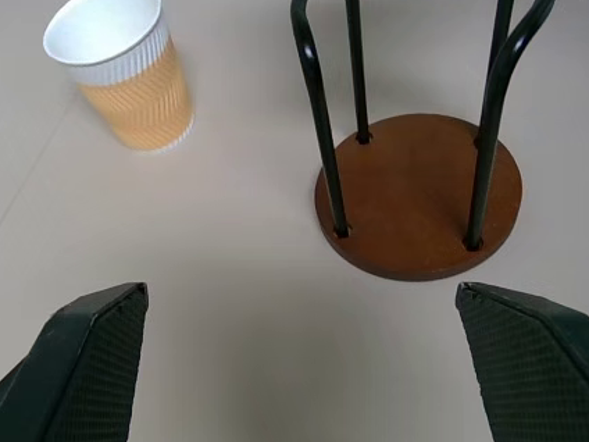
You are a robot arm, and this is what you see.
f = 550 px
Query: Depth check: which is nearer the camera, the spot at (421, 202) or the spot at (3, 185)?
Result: The spot at (421, 202).
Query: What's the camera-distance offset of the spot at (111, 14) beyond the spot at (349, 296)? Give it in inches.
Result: 2.1 inches.
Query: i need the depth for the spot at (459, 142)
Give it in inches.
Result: 12.1 inches.
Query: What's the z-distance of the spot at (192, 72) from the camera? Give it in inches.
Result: 15.5 inches.
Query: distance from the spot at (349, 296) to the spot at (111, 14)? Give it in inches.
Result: 8.8 inches.
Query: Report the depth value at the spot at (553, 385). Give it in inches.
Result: 3.0 inches.
